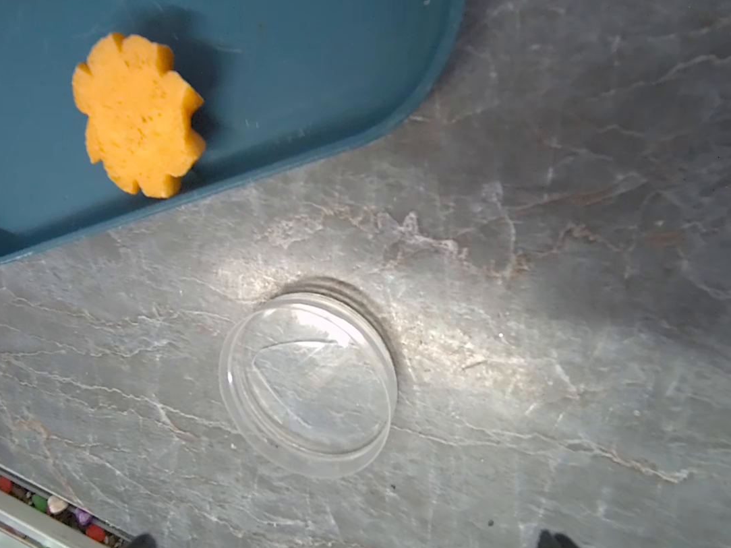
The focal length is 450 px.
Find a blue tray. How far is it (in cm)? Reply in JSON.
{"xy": [304, 13], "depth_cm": 12.4}
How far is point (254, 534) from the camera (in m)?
0.212
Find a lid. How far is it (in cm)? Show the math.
Pixel: (309, 373)
Edge pixels: (255, 311), (369, 462)
Span in the image = √((369 − 255)² + (462 − 311)²) = 189 px
Real span ≈ 6.9 cm
Distance = focal length × real span ÷ span in the image = 450 × 6.9 ÷ 189 = 16.4 cm
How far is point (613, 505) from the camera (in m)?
0.150
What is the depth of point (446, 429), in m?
0.160
